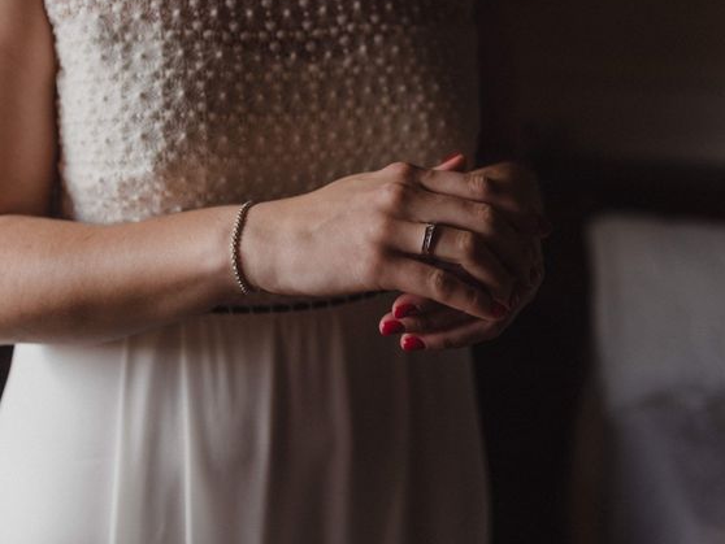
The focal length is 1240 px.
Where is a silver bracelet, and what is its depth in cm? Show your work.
Position in the image: (235, 249)
Endpoints: (241, 207), (243, 294)
Size in the image = √((243 − 241)² + (294 − 207)²) = 87 px
Physical size ≈ 5.2 cm
Distance = focal length × physical size / size in the image = 1240 × 5.2 / 87 = 74.1 cm
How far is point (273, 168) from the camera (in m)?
0.828
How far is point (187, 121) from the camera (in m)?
0.789
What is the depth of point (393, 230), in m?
0.698
